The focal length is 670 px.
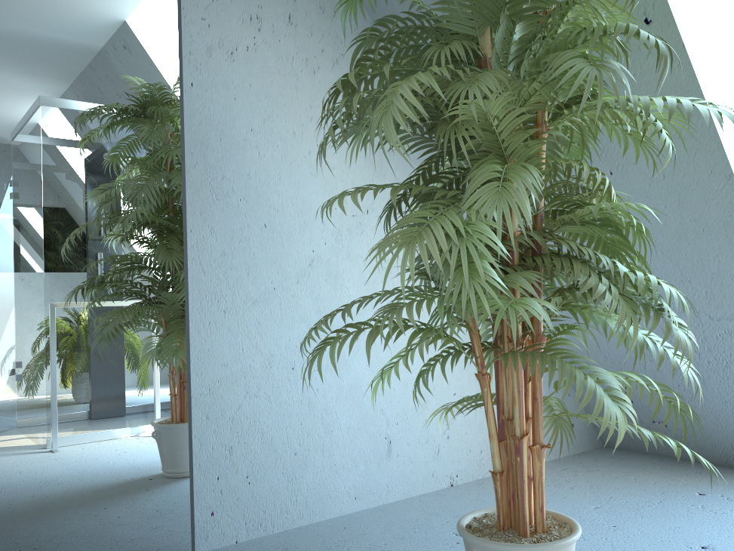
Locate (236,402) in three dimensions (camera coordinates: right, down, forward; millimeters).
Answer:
(-443, 432, 2274)

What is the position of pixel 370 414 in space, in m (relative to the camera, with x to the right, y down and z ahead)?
(0.01, 0.54, 2.61)

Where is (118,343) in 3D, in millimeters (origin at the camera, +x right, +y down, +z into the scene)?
(-766, 209, 2072)

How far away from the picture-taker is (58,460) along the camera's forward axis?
195 cm

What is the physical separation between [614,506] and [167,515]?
1.60 meters

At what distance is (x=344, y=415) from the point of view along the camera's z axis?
99.7 inches

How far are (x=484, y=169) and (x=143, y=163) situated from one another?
127cm

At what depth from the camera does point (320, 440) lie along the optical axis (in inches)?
97.0

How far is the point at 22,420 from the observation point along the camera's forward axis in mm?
1903

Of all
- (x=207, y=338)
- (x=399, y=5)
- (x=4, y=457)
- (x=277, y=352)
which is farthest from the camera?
(x=399, y=5)

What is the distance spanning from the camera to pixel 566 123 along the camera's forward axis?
1.56 m

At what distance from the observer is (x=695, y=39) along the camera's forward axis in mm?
2026

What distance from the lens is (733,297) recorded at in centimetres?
241

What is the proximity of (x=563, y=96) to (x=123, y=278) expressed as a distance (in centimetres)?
140

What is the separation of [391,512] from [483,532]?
1032 millimetres

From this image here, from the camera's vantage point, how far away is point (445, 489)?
2796 mm

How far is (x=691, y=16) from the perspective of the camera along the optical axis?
2017mm

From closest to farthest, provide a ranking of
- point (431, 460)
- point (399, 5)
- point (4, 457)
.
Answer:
point (4, 457) → point (399, 5) → point (431, 460)

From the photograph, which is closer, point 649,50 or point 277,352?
point 649,50

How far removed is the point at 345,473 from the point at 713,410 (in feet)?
5.23

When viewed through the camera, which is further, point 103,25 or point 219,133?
point 219,133

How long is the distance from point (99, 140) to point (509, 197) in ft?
4.55

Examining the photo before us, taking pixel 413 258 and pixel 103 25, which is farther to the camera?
pixel 103 25
